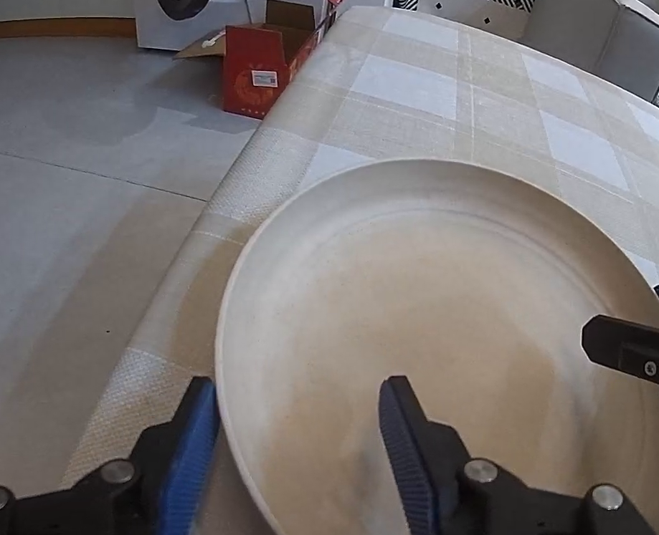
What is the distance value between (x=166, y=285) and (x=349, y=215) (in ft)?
0.269

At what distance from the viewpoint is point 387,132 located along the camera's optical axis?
0.847 ft

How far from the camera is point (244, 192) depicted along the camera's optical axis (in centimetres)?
20.6

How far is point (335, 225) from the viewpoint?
0.184 m

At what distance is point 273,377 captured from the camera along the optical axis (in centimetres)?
14.2

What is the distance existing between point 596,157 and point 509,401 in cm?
24.6

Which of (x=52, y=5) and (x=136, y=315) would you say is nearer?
(x=136, y=315)

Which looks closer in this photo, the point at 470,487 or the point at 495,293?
the point at 470,487

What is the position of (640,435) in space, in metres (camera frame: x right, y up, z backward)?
(0.132, -0.069, -0.141)

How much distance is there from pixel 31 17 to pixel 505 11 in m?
1.859

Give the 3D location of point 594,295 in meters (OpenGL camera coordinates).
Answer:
(0.128, -0.013, -0.184)

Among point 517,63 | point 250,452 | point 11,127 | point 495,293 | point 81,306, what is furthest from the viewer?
point 11,127

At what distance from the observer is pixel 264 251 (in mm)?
158

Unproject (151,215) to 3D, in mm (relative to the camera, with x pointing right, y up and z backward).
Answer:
(-341, 101, -795)

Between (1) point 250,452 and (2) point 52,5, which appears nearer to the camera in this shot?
(1) point 250,452

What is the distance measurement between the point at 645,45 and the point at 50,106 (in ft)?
4.996

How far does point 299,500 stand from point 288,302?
72mm

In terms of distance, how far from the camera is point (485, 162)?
0.256m

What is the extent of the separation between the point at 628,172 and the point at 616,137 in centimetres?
6.0

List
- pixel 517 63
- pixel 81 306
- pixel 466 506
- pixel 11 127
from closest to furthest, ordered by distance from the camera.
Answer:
1. pixel 466 506
2. pixel 517 63
3. pixel 81 306
4. pixel 11 127

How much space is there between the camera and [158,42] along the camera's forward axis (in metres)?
1.177

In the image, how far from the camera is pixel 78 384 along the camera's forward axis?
57.1cm

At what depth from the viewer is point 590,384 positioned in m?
0.160
